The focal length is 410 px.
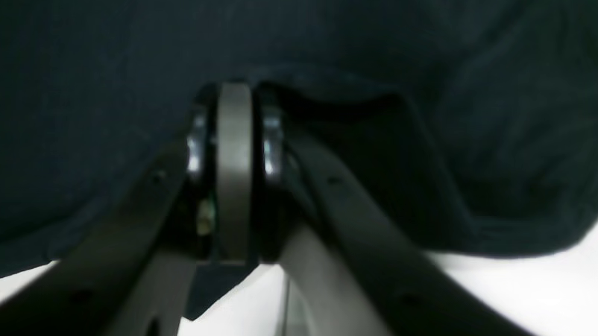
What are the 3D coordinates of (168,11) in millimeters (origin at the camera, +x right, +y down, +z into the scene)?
(-75, -90, 224)

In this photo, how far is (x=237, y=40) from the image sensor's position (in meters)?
0.205

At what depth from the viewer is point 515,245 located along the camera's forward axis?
0.172m

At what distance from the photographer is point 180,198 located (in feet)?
0.267

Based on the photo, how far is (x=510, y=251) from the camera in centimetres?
17.3

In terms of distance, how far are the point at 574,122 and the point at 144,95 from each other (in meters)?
0.197

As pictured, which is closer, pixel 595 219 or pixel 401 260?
pixel 401 260

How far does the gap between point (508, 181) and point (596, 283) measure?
0.190 feet

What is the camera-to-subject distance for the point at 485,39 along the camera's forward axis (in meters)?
0.176

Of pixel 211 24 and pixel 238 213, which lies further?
pixel 211 24

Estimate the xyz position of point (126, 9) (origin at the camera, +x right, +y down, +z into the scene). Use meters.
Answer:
(-0.104, -0.096, 0.231)

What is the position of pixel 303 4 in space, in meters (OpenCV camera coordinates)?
(0.002, -0.079, 0.195)

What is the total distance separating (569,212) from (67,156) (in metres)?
0.248

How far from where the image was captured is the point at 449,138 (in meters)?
0.174

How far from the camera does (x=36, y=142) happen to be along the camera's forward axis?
23.1cm

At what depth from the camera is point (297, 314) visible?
0.210 metres

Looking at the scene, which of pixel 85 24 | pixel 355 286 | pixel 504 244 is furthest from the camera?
pixel 85 24

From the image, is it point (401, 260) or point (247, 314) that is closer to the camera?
point (401, 260)

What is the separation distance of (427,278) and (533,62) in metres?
0.144

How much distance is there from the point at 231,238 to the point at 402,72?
120 millimetres

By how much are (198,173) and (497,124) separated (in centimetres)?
13.2

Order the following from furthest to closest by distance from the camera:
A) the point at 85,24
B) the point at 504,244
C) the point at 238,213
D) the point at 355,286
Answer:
1. the point at 85,24
2. the point at 504,244
3. the point at 238,213
4. the point at 355,286

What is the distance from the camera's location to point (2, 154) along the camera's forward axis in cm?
23.6
